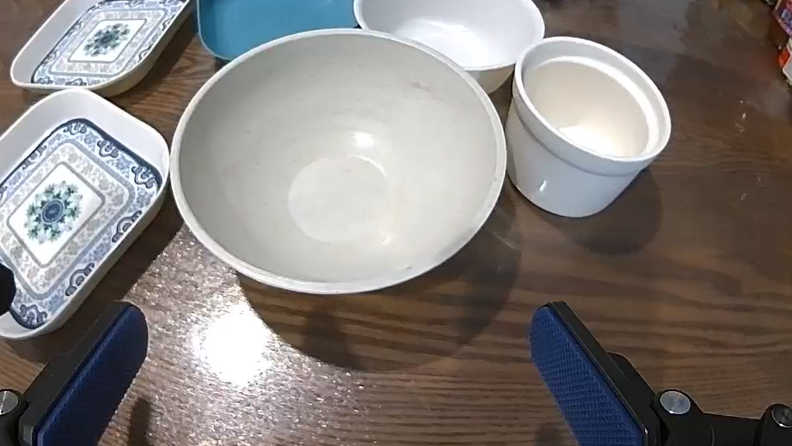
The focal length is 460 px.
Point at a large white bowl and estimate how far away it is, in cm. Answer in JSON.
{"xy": [337, 161], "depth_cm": 24.0}
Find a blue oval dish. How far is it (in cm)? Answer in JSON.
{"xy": [251, 4], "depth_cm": 33.9}
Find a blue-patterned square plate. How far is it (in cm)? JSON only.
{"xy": [107, 33], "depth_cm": 33.8}
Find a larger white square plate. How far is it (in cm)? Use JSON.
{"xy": [74, 181], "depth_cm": 24.7}
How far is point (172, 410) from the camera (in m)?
0.173
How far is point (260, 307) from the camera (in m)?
0.202
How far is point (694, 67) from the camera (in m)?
0.296
